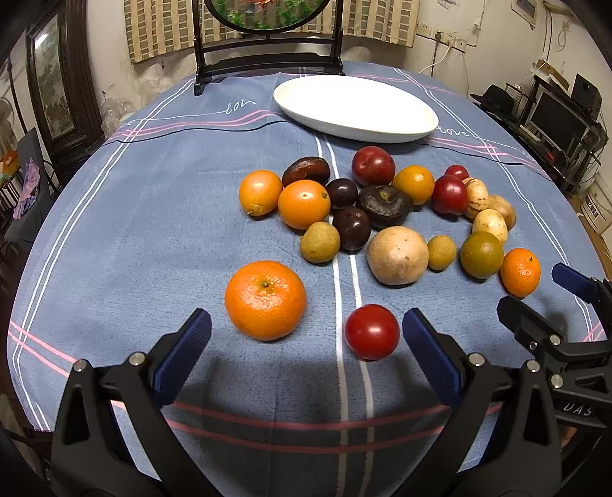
- camera to the spot at (142, 73) distance pls
- The range from the camera to the spot at (142, 73) is 81.4 cm.
- camera to the spot at (238, 291) distance pls
- The range from the camera to the spot at (238, 291) is 11.5 cm.
- camera to the spot at (410, 385) distance pls
- The range from the camera to the spot at (410, 385) is 10.7 cm.
- camera to the spot at (397, 281) distance pls
- The range from the camera to the spot at (397, 281) is 14.6 cm.
- camera to the spot at (236, 200) distance pls
- The range from the camera to the spot at (236, 200) is 20.3 cm.
- camera to the spot at (457, 151) distance pls
- The range from the camera to the spot at (457, 151) is 28.3 cm.
- Where along the depth axis is the spot at (434, 372), counting from the camera?
- The z-distance from the camera to the spot at (434, 372) is 7.2 cm.
- Could you work out the distance between the spot at (397, 281) and the spot at (238, 291)?
- Measured point to point, the spot at (397, 281) and the spot at (238, 291) are 9.9 cm apart.
